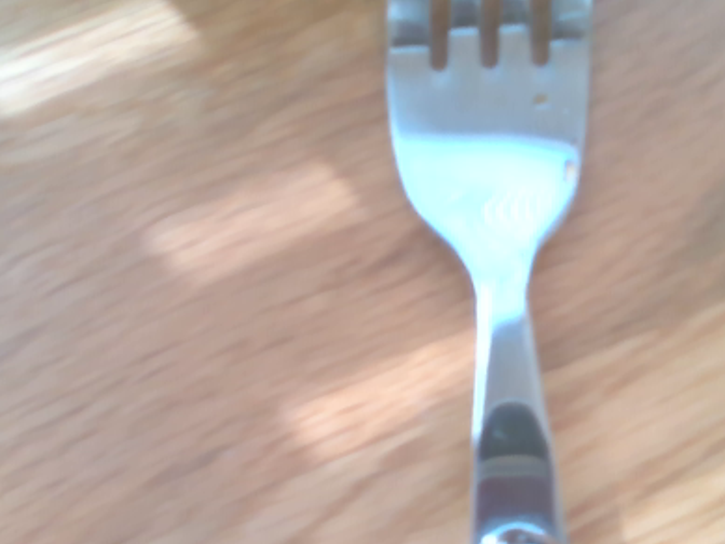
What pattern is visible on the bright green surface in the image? The surface is brown with wood grain, not green.
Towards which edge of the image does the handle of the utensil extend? The handle extends towards the bottom edge of the image.
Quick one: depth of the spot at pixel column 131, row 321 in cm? Roughly 13.1 cm.
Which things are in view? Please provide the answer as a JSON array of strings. ["metal fork", "wooden surface"]
